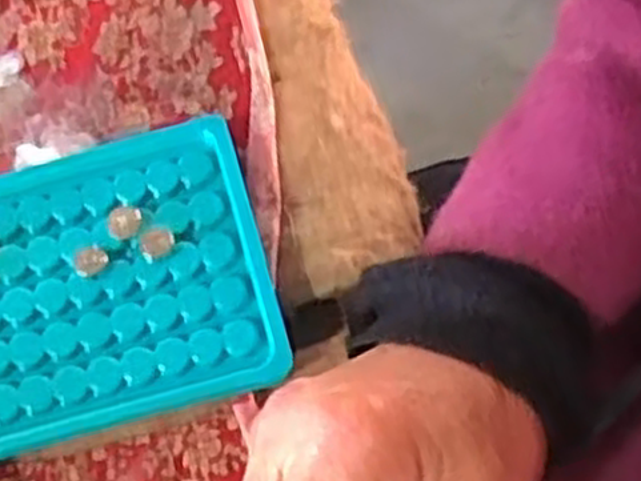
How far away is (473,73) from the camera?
117.1 cm

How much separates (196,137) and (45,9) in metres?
0.096

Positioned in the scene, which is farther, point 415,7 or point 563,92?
point 415,7

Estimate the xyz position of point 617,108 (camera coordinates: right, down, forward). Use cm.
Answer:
(9.6, -4.2, 32.5)

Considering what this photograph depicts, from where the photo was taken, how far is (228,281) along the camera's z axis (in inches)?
13.19

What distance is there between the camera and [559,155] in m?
0.326

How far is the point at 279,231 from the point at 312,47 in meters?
0.076

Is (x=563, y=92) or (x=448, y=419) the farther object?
(x=563, y=92)

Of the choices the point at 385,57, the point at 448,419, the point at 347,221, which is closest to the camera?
the point at 448,419

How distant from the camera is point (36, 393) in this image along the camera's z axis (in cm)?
32.5

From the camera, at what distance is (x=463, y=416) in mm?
269

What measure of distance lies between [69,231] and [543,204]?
0.159m

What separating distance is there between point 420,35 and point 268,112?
2.767 ft

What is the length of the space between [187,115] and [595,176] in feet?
0.501

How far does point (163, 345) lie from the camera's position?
328 millimetres

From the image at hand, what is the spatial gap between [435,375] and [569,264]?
0.058m

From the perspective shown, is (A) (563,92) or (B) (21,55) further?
(B) (21,55)

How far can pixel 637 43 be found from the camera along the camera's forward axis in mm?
336

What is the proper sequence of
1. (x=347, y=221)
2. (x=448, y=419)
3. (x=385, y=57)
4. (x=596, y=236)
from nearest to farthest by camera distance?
(x=448, y=419)
(x=596, y=236)
(x=347, y=221)
(x=385, y=57)

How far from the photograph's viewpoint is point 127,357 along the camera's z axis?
328mm

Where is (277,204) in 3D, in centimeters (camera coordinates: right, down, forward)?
(-1.5, -1.3, 35.8)

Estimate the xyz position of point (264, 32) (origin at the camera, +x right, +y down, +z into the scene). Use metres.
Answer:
(-0.022, -0.080, 0.385)

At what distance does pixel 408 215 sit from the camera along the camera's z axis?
1.210ft
